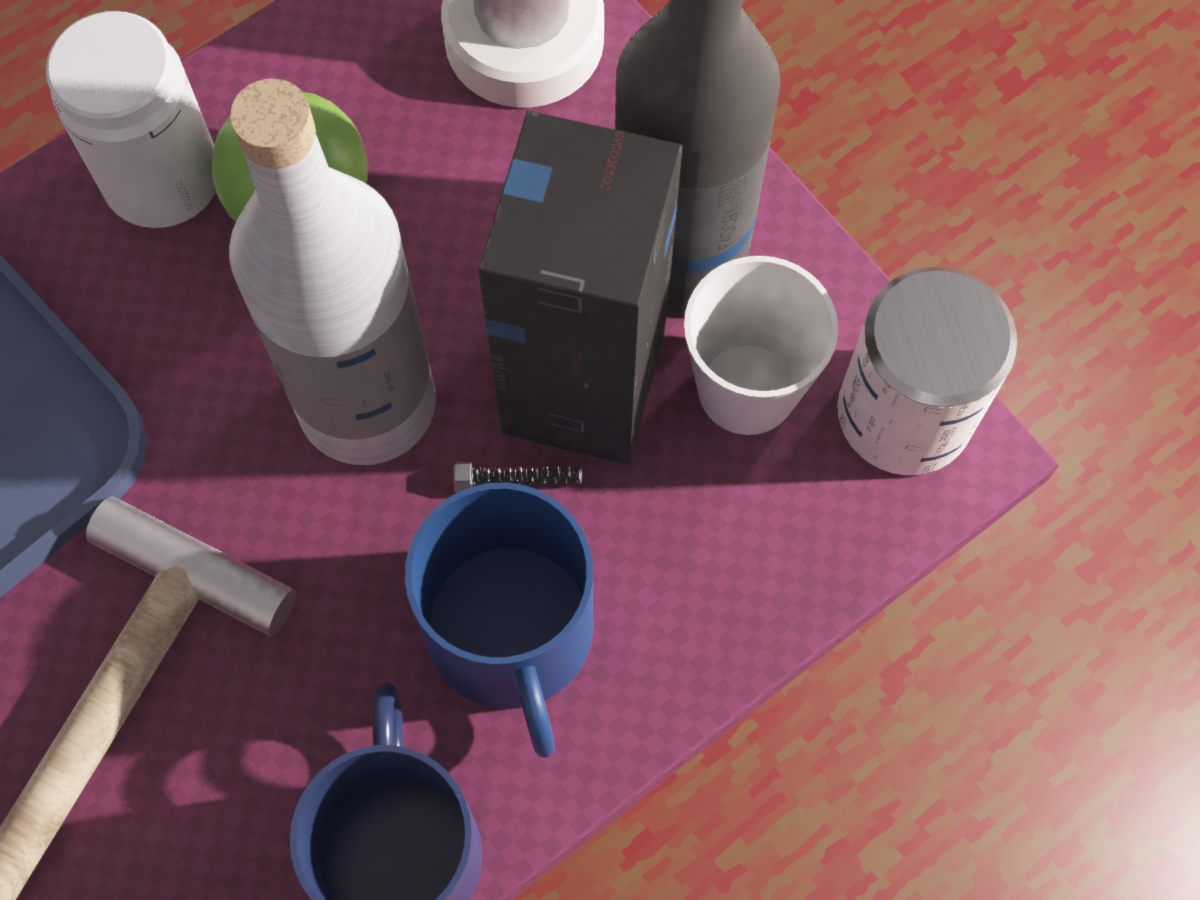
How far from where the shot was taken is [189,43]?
2.061 metres

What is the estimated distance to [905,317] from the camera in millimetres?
853

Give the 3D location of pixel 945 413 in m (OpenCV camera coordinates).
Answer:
(0.167, -0.018, 0.850)

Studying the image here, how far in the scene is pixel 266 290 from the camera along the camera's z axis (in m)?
0.759

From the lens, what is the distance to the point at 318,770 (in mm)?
888

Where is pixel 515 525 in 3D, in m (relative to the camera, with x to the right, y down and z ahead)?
(-0.043, 0.038, 0.884)

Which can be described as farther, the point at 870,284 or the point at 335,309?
the point at 870,284

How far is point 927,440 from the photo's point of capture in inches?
34.89

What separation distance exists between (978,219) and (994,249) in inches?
1.60

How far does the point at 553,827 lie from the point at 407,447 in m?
0.216

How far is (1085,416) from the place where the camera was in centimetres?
190.6

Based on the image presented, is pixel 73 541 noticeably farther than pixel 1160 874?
No

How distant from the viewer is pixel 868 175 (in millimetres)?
2004

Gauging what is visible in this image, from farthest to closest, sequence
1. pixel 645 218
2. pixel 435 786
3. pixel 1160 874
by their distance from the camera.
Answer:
pixel 1160 874
pixel 435 786
pixel 645 218

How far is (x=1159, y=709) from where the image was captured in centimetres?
179.7

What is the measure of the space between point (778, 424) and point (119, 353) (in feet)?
1.191

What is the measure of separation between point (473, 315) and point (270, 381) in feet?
0.383
